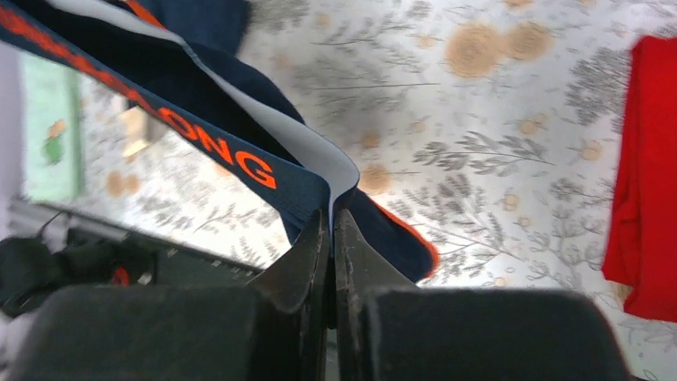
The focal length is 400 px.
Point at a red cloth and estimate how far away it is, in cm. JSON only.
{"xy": [661, 244], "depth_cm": 24.3}
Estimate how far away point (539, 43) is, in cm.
30.9
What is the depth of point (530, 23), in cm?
31.2
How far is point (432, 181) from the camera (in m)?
0.350
